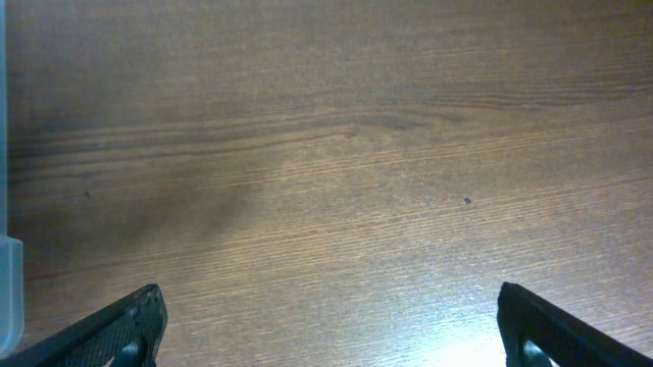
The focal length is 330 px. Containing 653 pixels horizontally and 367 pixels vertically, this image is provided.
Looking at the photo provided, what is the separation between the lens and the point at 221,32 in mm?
282

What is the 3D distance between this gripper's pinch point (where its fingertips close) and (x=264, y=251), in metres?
0.14

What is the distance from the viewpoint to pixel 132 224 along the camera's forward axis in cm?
22.9

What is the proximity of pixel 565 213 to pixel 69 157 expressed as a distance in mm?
384

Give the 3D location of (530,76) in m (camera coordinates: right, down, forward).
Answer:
(0.190, -0.097, 0.302)

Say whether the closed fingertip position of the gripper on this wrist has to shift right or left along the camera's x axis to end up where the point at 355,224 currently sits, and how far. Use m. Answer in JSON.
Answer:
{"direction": "right", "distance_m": 0.024}

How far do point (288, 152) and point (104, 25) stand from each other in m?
0.19

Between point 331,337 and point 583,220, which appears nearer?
point 331,337

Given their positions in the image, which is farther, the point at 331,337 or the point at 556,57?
the point at 556,57

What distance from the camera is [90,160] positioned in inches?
9.41

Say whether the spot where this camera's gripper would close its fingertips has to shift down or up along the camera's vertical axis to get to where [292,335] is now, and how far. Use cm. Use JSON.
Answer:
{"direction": "down", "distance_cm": 6.7}

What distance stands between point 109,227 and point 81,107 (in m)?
0.10

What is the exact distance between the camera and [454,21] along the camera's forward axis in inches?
12.29

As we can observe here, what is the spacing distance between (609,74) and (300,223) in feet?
1.07

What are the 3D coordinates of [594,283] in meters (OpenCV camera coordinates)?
(0.207, 0.078, 0.251)

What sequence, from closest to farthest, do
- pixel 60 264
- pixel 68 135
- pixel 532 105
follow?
pixel 60 264 → pixel 68 135 → pixel 532 105

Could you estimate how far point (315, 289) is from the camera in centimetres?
22.9

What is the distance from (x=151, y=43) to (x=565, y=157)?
0.36 metres

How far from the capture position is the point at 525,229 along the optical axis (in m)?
0.26

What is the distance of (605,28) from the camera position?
0.33m

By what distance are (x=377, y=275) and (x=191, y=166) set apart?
0.16 metres

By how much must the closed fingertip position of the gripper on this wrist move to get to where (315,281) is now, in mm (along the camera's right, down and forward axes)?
(-5, 34, 135)

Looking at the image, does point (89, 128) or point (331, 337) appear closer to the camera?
point (331, 337)

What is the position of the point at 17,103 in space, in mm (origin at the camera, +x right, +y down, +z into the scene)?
(-229, -59, 246)

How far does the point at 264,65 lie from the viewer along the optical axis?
0.908 ft

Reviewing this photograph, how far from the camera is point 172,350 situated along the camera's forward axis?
0.687 ft

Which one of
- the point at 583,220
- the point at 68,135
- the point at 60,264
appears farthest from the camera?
the point at 583,220
